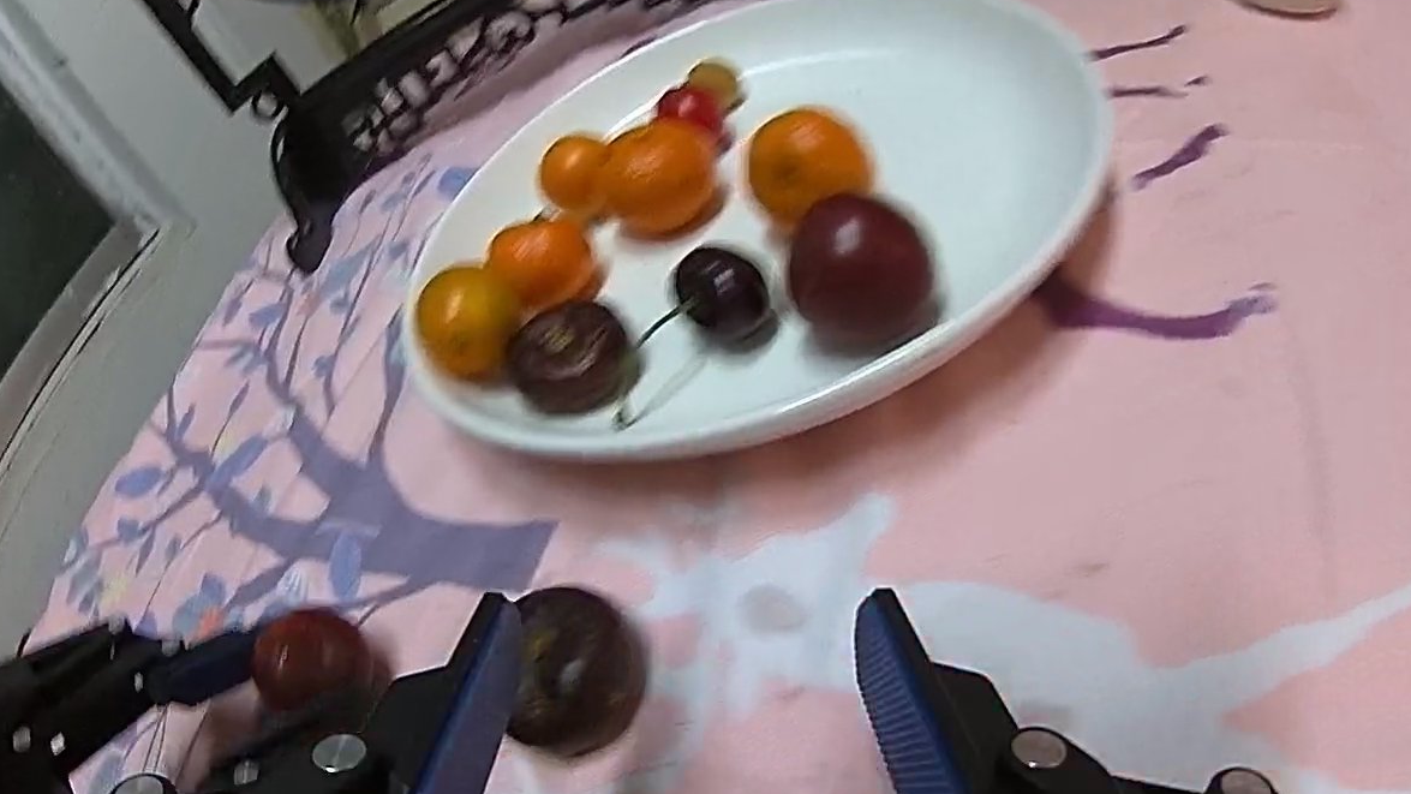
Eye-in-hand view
The real width of the dark fruit @ (860, 262) is roughly 4 centimeters.
Of the dark fruit @ (860, 262) and the plate @ (980, 109), the one sitting further away is the plate.
